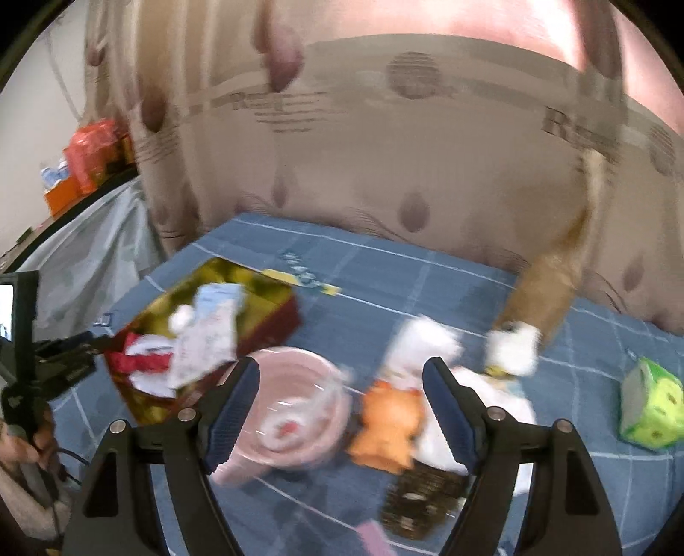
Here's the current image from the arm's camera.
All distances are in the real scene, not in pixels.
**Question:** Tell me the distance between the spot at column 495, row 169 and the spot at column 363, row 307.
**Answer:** 28.1 cm

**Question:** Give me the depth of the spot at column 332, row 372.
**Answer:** 18.9 cm

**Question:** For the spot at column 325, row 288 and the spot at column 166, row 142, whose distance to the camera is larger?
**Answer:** the spot at column 166, row 142

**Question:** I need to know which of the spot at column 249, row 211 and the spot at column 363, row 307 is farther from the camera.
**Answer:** the spot at column 249, row 211

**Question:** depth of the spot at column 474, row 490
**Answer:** 4.3 cm

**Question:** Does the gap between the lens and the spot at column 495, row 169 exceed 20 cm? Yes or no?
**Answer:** yes

